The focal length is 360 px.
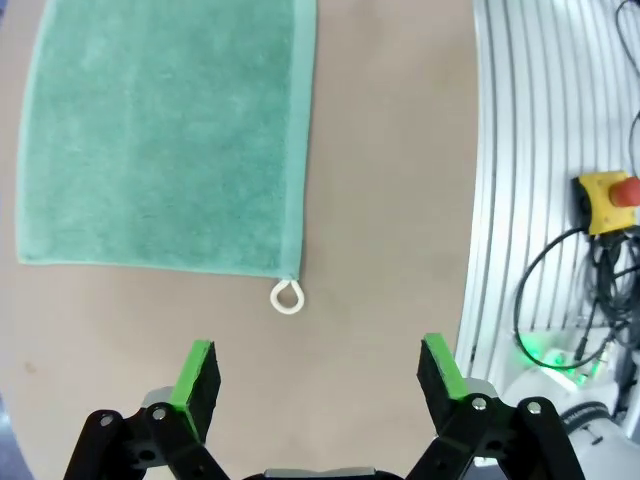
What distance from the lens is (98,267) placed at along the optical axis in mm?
318

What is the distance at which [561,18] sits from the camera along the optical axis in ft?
1.24

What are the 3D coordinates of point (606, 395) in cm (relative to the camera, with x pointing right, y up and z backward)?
(39.9, -20.6, -35.7)

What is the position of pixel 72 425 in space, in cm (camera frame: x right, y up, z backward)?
(-32.1, -23.2, -35.3)

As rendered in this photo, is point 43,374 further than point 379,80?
Yes

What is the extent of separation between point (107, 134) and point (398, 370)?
358 millimetres

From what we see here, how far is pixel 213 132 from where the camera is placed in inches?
11.65

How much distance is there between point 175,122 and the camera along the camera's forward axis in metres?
0.30

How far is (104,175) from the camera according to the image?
30.5cm

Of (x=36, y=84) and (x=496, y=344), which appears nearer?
(x=36, y=84)

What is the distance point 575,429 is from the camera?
0.30 m

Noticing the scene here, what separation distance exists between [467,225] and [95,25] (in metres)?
0.43

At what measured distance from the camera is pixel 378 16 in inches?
10.82

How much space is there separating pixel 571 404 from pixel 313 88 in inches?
18.22

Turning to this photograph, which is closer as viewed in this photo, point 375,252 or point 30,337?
point 375,252

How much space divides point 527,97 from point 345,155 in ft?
1.01

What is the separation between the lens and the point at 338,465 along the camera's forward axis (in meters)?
0.34

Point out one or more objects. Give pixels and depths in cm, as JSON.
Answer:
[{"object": "yellow emergency-stop box", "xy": [608, 191], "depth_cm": 35.7}]
